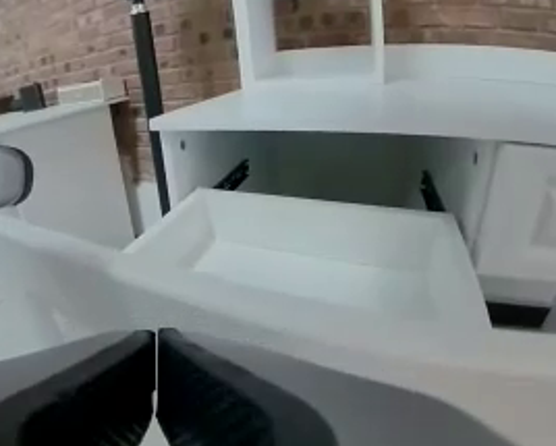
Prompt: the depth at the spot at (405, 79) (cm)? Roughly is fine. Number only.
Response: 68

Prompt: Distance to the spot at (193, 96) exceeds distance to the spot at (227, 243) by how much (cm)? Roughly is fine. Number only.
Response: 55

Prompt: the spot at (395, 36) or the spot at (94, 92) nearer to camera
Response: spot at (395, 36)

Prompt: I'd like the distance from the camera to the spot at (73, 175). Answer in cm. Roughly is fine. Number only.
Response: 91

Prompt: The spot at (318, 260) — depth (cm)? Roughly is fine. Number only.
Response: 46

